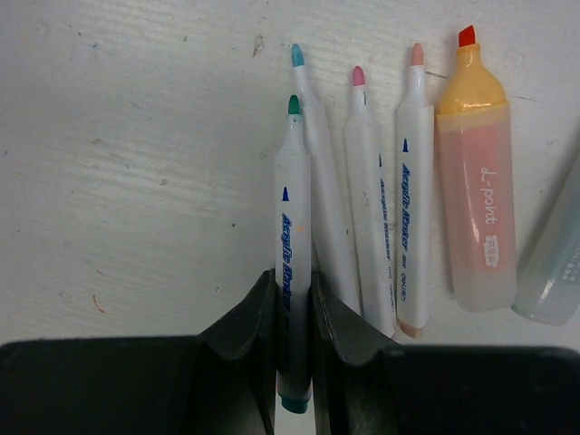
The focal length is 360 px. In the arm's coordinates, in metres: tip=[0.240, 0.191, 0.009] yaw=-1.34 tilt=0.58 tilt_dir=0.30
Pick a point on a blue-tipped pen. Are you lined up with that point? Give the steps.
Blue-tipped pen: at (296, 52)
Going straight down, the gripper lands at: (293, 265)
Error right in the image ≈ 0.002 m
Error up in the image ≈ 0.082 m
Image right, in the arm's axes = (cos(yaw), sin(yaw)) = (cos(-1.34), sin(-1.34)) = (0.229, -0.973)
Image up, in the arm's axes = (-sin(yaw), cos(yaw)) = (0.973, 0.229)
Move = error right × image right + error up × image up = 0.002 × (0.229, -0.973) + 0.082 × (0.973, 0.229) = (0.080, 0.017) m
Target = tip + move = (0.240, 0.191) + (0.080, 0.017) = (0.320, 0.208) m
Distance to move = √(0.080² + 0.017²) = 0.082 m
Lined up (within 0.02 m)? 0.082 ≥ 0.02, so no
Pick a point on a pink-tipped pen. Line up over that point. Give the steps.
Pink-tipped pen: at (418, 50)
Going straight down, the gripper lands at: (293, 265)
Error right in the image ≈ 0.043 m
Error up in the image ≈ 0.081 m
Image right, in the arm's axes = (cos(yaw), sin(yaw)) = (cos(-1.34), sin(-1.34)) = (0.229, -0.973)
Image up, in the arm's axes = (-sin(yaw), cos(yaw)) = (0.973, 0.229)
Move = error right × image right + error up × image up = 0.043 × (0.229, -0.973) + 0.081 × (0.973, 0.229) = (0.089, -0.023) m
Target = tip + move = (0.240, 0.191) + (0.089, -0.023) = (0.329, 0.168) m
Distance to move = √(0.089² + (-0.023)²) = 0.092 m
Lined up before moving (within 0.02 m)? 0.092 ≥ 0.02, so no
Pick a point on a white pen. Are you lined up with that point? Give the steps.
White pen: at (363, 142)
Going straight down, the gripper lands at: (293, 265)
Error right in the image ≈ 0.026 m
Error up in the image ≈ 0.050 m
Image right, in the arm's axes = (cos(yaw), sin(yaw)) = (cos(-1.34), sin(-1.34)) = (0.229, -0.973)
Image up, in the arm's axes = (-sin(yaw), cos(yaw)) = (0.973, 0.229)
Move = error right × image right + error up × image up = 0.026 × (0.229, -0.973) + 0.050 × (0.973, 0.229) = (0.055, -0.014) m
Target = tip + move = (0.240, 0.191) + (0.055, -0.014) = (0.295, 0.177) m
Distance to move = √(0.055² + (-0.014)²) = 0.057 m
Lined up (within 0.02 m)? 0.057 ≥ 0.02, so no
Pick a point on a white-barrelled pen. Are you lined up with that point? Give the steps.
White-barrelled pen: at (415, 121)
Going straight down, the gripper lands at: (293, 265)
Error right in the image ≈ 0.044 m
Error up in the image ≈ 0.059 m
Image right, in the arm's axes = (cos(yaw), sin(yaw)) = (cos(-1.34), sin(-1.34)) = (0.229, -0.973)
Image up, in the arm's axes = (-sin(yaw), cos(yaw)) = (0.973, 0.229)
Move = error right × image right + error up × image up = 0.044 × (0.229, -0.973) + 0.059 × (0.973, 0.229) = (0.067, -0.029) m
Target = tip + move = (0.240, 0.191) + (0.067, -0.029) = (0.307, 0.162) m
Distance to move = √(0.067² + (-0.029)²) = 0.073 m
Lined up (within 0.02 m)? 0.073 ≥ 0.02, so no
